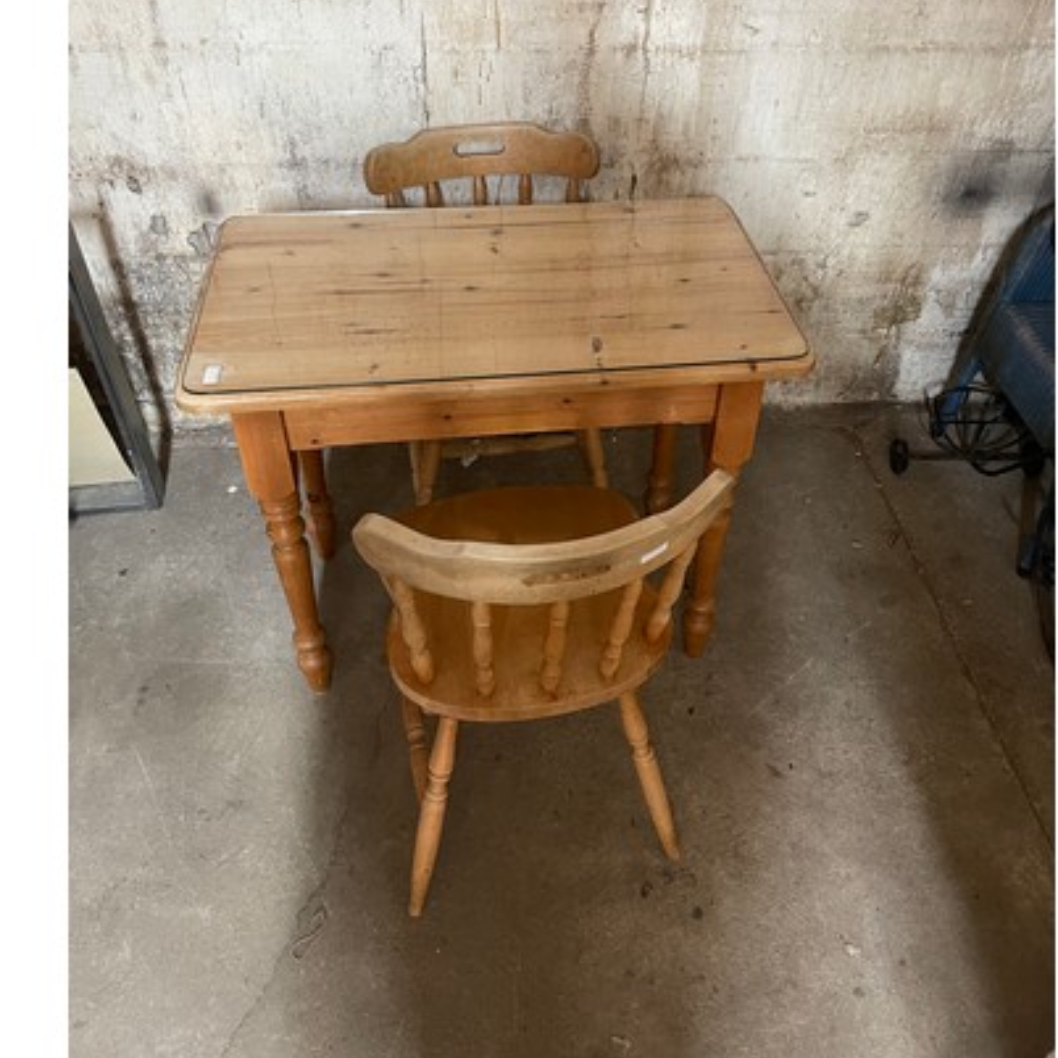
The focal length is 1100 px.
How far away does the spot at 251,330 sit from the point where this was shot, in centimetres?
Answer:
157.1 cm
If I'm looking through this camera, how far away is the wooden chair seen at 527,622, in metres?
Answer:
1.585 m
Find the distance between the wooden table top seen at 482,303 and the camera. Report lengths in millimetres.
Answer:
1642 mm
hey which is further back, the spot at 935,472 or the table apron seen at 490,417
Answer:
the spot at 935,472
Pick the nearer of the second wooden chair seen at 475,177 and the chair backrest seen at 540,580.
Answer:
the chair backrest
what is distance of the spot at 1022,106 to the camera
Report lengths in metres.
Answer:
2.159 m
